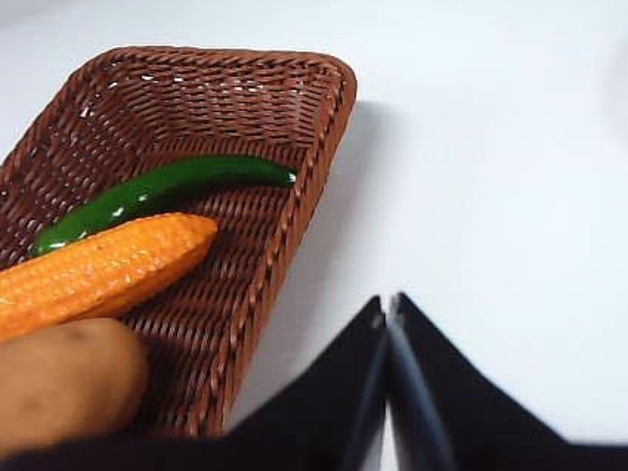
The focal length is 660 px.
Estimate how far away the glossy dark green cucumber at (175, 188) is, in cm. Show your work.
Real size ≈ 12.6 cm
Edge pixels: (56, 221), (274, 162)
Size in the image = √((274 - 56)² + (221 - 162)²) = 226 px
Depth = focal length × real size / size in the image = 660 × 12.6 / 226 = 36.8 cm
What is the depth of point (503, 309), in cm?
36.1
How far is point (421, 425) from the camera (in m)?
0.092
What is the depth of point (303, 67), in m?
0.417
